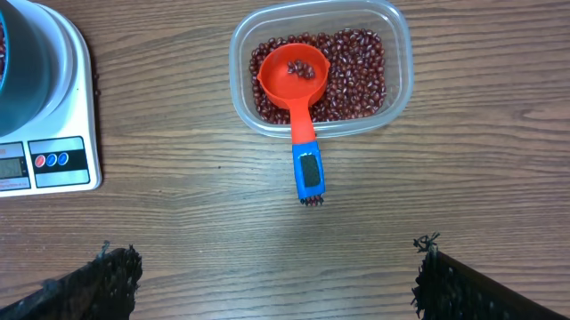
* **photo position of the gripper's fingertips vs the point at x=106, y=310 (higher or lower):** Higher
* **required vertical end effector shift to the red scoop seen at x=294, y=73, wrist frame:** Up: 28 mm
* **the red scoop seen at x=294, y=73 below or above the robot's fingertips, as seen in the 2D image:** Above
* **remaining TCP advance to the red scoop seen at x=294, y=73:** 235 mm
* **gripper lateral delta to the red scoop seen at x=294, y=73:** Right: 10 mm
